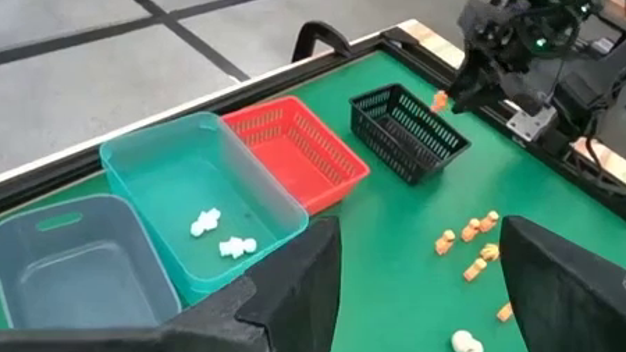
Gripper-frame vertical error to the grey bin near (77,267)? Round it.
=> It's 7 in down.
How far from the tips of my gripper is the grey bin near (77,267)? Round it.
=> It measures 16 in.
